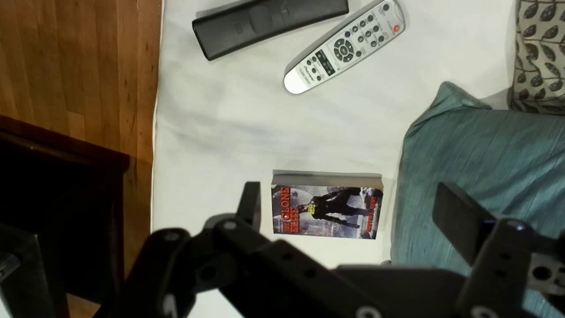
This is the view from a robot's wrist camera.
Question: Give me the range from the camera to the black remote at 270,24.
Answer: The z-distance from the camera to the black remote at 270,24 is 40.3 centimetres.

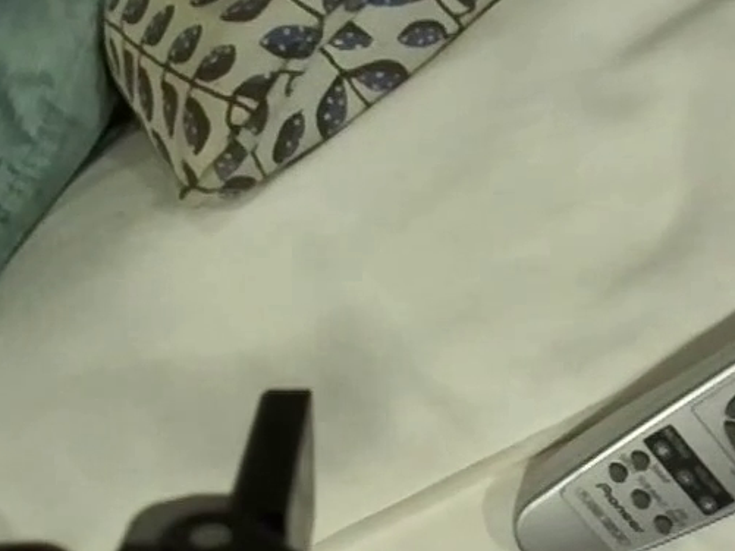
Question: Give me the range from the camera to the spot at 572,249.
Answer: The z-distance from the camera to the spot at 572,249 is 35.3 centimetres.

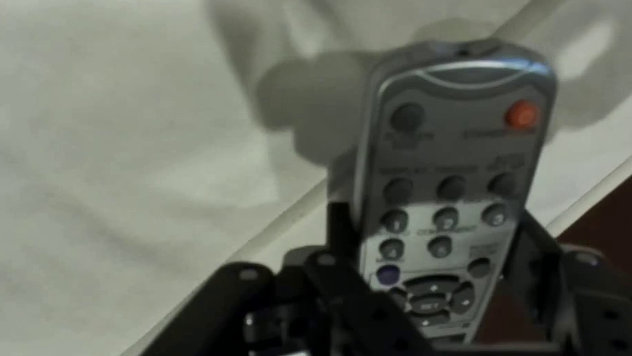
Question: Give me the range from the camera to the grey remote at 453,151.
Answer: The z-distance from the camera to the grey remote at 453,151 is 13.2 centimetres.

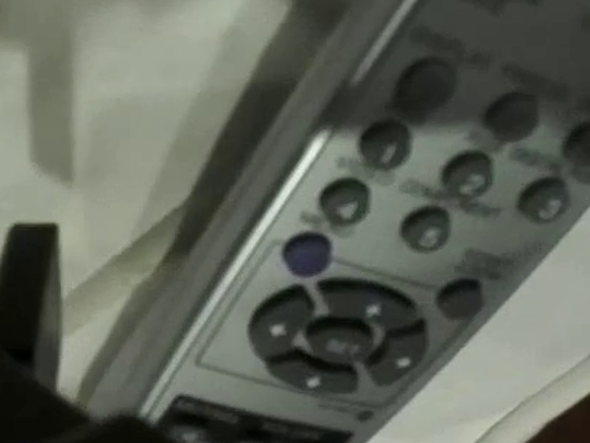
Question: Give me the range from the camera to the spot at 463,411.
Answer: The z-distance from the camera to the spot at 463,411 is 23.4 centimetres.

